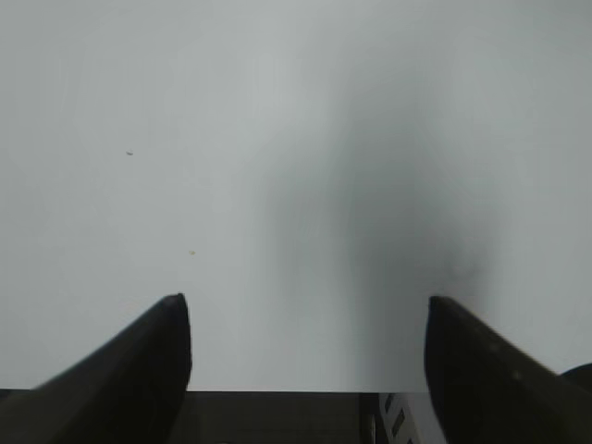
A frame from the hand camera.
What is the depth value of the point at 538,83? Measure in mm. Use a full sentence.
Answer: From the lens, the point at 538,83 is about 241 mm away.
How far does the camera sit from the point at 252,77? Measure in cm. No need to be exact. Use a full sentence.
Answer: The range from the camera to the point at 252,77 is 25 cm.
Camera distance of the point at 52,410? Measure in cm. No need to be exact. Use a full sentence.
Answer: In this image, the depth of the point at 52,410 is roughly 7 cm.
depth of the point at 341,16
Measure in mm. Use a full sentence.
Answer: The z-distance from the camera to the point at 341,16 is 238 mm.
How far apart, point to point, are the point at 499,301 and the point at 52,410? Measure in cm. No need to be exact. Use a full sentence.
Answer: As the crow flies, the point at 499,301 to the point at 52,410 is 26 cm.
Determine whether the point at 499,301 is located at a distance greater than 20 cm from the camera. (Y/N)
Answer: Y.
